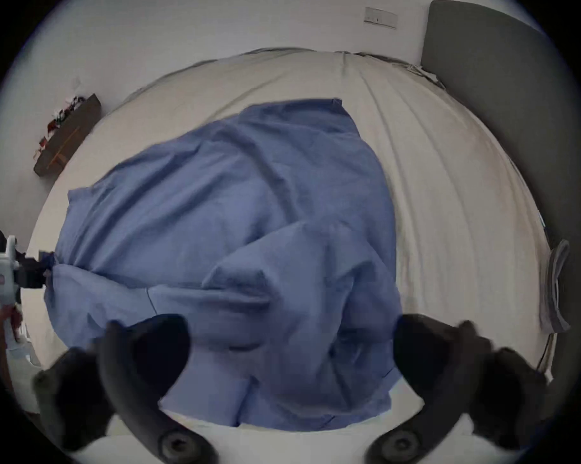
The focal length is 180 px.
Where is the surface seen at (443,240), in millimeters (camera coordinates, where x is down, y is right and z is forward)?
(9, 161, 148)

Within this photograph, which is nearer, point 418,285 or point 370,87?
point 418,285

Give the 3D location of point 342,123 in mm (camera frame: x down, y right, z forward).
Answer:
(-142, 67, 203)

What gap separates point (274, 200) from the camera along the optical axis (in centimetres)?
16.8

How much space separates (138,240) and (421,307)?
0.983 ft

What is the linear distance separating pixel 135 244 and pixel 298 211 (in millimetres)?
191

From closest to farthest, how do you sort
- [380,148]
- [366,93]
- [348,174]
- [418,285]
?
[418,285] → [348,174] → [380,148] → [366,93]

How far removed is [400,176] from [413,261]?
0.343 ft

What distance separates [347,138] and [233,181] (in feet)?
0.455

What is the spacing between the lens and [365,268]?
117mm

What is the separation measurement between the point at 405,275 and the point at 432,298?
0.037 m

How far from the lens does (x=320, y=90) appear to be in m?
0.295

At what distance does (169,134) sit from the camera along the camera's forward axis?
0.856 ft

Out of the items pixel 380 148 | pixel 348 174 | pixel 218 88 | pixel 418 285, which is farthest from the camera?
pixel 218 88

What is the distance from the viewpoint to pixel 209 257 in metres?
0.153

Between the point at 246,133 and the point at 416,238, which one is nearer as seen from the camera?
the point at 416,238

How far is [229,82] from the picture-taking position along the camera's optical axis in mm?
368

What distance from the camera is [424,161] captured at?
197mm

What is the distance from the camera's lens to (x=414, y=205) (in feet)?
0.548

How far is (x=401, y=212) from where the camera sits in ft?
0.536

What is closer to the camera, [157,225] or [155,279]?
[155,279]

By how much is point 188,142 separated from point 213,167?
0.080 m

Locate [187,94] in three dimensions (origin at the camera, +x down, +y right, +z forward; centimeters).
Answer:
(-39.2, -29.2, 36.5)
